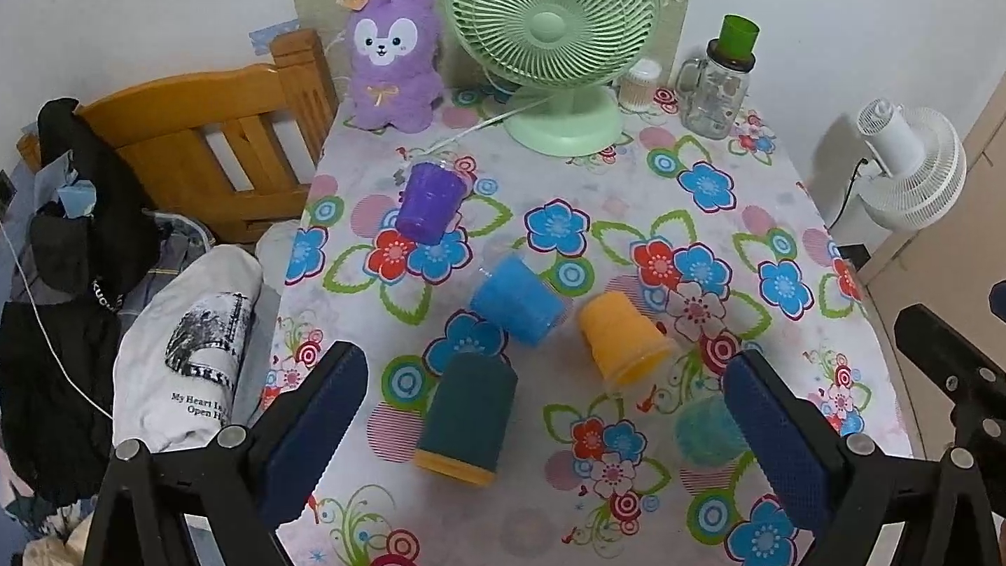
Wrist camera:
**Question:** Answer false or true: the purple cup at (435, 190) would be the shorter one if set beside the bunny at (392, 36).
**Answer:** True

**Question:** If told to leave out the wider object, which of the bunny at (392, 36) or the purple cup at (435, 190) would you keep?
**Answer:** The purple cup

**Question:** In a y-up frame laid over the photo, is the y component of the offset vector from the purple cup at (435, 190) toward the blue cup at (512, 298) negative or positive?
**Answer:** Negative

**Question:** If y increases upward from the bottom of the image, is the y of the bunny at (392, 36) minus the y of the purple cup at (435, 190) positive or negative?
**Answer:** Positive

